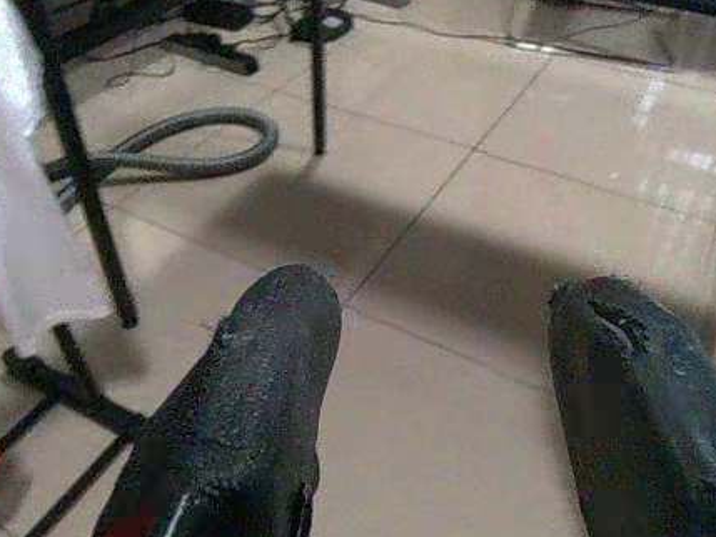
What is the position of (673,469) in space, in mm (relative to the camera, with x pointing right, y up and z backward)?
(29, -18, -61)

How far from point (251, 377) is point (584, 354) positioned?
0.04 metres

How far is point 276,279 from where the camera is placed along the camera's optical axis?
91 millimetres

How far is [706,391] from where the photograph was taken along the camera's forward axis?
0.07m

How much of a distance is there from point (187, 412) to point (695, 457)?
0.05m

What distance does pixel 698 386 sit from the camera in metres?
0.07

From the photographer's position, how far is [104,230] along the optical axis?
97.1 centimetres

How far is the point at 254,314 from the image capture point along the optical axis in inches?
3.18

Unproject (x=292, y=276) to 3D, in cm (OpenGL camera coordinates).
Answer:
(-0.9, -0.1, -9.2)

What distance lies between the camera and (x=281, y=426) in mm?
65

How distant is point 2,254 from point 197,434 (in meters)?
0.64

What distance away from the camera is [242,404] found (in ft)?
0.22

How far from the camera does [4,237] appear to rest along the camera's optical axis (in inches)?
24.19

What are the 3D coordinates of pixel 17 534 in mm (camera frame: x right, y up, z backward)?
(-429, -336, -876)

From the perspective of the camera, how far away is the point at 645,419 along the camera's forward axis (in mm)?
66
